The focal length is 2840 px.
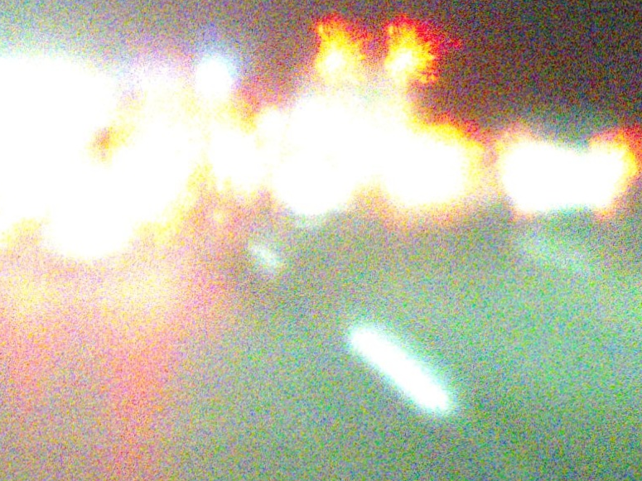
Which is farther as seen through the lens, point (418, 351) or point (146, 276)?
point (146, 276)

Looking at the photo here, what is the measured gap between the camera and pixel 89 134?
2939 centimetres

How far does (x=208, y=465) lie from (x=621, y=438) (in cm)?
241

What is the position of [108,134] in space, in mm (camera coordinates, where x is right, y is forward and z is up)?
(-2217, 29458, 1098)

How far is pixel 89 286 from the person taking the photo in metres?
29.3

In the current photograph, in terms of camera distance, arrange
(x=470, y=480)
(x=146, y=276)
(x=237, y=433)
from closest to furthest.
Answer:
(x=470, y=480) → (x=237, y=433) → (x=146, y=276)

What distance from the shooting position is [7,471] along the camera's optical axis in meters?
13.2

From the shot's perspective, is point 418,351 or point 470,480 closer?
point 470,480

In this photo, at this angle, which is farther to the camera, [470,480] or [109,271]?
[109,271]

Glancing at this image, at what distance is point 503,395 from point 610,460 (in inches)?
143

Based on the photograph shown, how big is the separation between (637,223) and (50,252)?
1934 cm

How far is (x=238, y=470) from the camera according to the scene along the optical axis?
1306 cm

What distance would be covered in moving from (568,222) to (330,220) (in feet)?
25.3

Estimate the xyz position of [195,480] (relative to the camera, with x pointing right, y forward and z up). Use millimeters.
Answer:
(-559, 12686, -1064)

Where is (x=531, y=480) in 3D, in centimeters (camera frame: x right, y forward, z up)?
(94, 1277, -106)

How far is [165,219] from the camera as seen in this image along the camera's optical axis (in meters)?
29.6

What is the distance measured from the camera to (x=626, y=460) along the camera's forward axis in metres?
13.5

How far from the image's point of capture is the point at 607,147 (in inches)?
1852

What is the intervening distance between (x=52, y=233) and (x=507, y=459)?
16690 mm

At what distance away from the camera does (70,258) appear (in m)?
29.4

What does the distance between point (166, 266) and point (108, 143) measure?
141 centimetres

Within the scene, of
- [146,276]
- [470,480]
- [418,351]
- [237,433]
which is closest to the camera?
[470,480]

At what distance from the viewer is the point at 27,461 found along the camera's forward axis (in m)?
13.2
